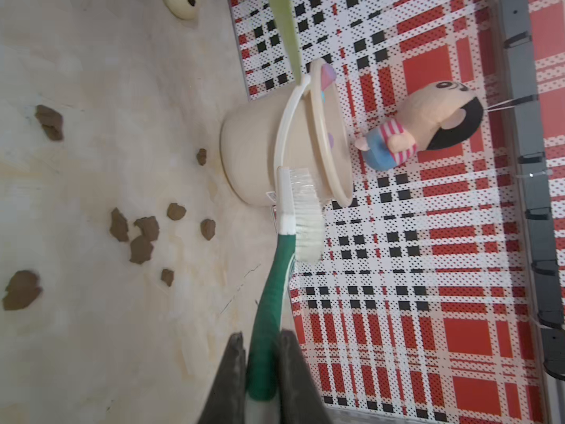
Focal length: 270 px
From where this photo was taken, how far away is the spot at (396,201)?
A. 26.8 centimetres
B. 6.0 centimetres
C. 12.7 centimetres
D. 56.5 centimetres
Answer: D
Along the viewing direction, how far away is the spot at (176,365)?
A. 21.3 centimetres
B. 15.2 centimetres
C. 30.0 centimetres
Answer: C
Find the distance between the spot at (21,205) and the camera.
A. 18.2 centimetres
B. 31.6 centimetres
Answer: A
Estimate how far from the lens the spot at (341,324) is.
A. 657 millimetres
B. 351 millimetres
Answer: A
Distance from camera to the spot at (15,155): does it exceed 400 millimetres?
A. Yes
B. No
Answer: B
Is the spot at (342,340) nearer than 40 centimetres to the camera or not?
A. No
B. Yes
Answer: A
